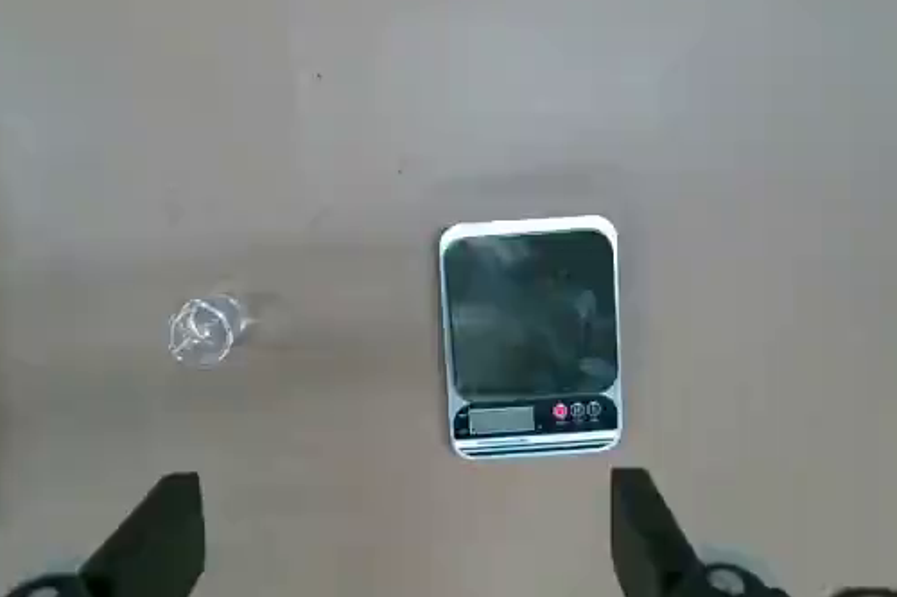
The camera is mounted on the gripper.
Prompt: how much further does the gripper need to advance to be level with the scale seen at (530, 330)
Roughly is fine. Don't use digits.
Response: Forty-two centimetres.

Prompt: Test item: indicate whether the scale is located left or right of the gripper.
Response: Right.

